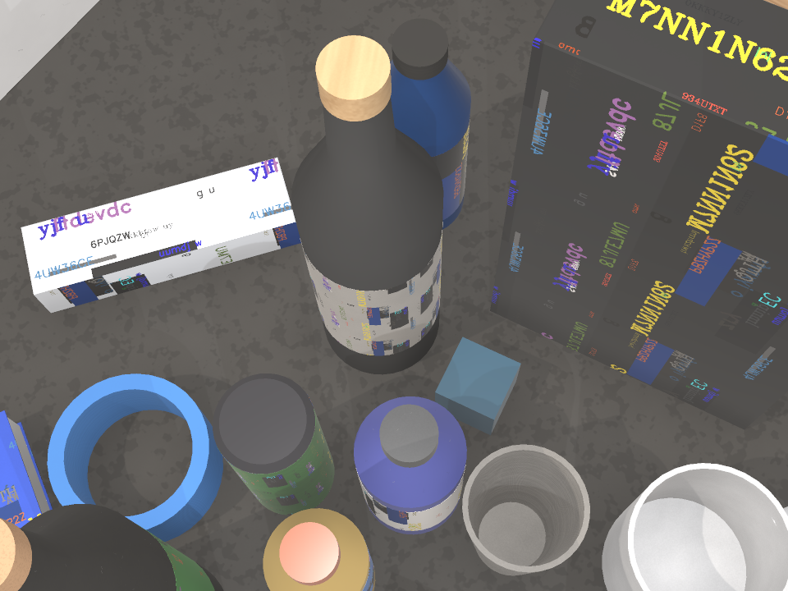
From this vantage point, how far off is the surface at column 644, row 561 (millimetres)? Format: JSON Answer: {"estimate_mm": 656}
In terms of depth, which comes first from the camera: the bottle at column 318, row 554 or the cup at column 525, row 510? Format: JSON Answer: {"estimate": "bottle"}
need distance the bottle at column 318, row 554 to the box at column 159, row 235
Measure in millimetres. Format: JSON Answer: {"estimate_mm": 256}
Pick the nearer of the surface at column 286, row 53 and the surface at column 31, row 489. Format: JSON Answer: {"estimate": "surface at column 31, row 489"}
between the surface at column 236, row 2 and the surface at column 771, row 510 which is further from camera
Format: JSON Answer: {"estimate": "surface at column 236, row 2"}
